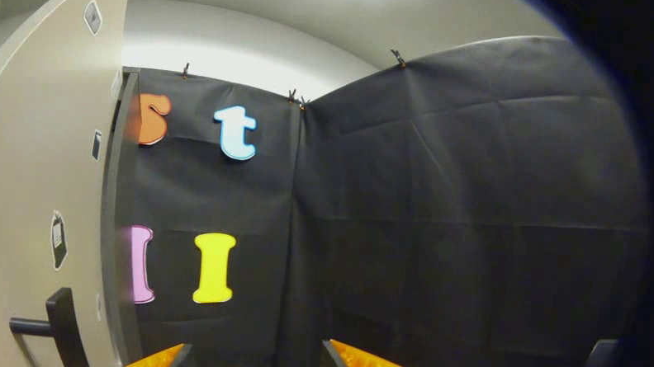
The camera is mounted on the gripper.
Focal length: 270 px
the point at 206,310 depth value	0.887 metres
farther from viewpoint the point at 306,170 vs the point at 181,320	The point at 306,170
viewer distance to the point at 272,115	1.242 metres
